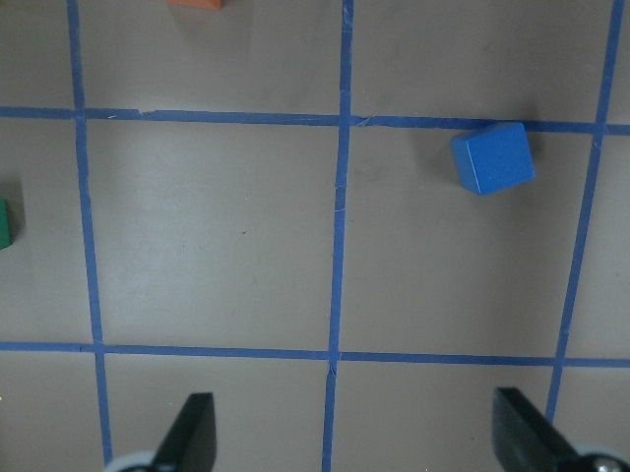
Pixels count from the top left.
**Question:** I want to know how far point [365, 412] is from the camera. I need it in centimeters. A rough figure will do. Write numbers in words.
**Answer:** fifty centimetres

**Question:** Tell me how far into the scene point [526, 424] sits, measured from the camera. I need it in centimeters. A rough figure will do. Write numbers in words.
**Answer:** twelve centimetres

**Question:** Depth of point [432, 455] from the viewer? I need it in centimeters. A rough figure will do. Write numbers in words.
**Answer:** fifty-one centimetres

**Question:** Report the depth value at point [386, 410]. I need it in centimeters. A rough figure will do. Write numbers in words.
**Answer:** forty-nine centimetres

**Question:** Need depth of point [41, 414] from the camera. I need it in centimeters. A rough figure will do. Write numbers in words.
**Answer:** fifty centimetres

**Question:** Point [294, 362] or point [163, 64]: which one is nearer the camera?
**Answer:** point [163, 64]

